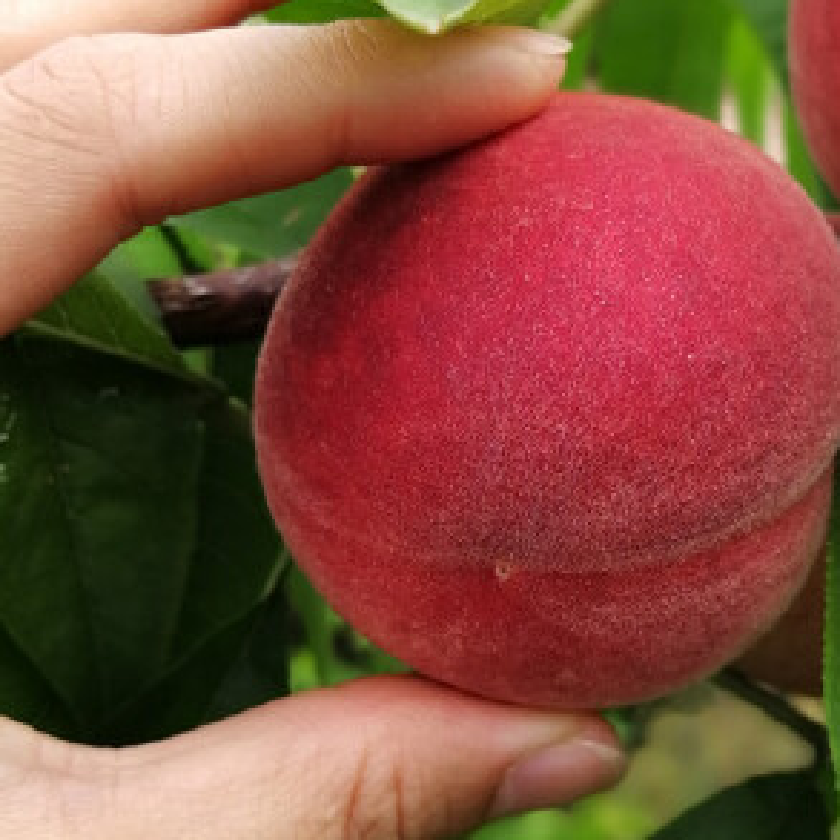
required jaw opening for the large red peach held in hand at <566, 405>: 2.7 inches.
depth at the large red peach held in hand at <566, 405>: 12.6 inches.
